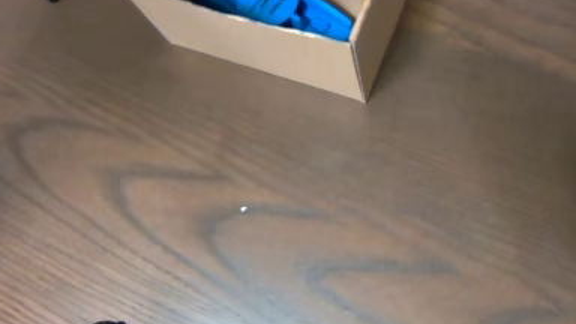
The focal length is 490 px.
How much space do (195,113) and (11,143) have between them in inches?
6.89

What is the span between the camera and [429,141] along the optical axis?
387 millimetres

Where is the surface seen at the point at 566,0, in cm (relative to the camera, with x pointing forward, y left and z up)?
(39.3, -23.9, 14.0)

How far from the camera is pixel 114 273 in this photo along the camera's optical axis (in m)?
0.42

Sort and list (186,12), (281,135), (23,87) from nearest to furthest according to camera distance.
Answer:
(186,12), (281,135), (23,87)

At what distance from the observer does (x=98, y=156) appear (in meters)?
0.45

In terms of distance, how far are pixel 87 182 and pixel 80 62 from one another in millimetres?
119

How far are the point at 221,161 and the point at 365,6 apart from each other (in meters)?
0.18

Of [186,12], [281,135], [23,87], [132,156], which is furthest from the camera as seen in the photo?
[23,87]

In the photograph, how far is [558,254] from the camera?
34.0 centimetres

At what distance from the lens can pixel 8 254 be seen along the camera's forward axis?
17.60 inches

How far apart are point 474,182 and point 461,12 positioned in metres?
0.15

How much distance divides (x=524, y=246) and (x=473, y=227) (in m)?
0.04

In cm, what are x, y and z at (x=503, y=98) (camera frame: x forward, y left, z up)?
(38.2, -17.7, 5.3)

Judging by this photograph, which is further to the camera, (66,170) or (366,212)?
(66,170)

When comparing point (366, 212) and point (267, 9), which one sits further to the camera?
point (267, 9)

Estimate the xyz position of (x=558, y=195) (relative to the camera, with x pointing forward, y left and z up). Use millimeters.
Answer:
(351, -209, -26)

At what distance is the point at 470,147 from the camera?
0.38m

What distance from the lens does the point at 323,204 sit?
394 millimetres

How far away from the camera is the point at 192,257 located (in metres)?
0.41

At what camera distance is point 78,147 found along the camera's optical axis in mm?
461

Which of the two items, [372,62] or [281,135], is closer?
[372,62]

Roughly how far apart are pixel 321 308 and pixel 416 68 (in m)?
0.21
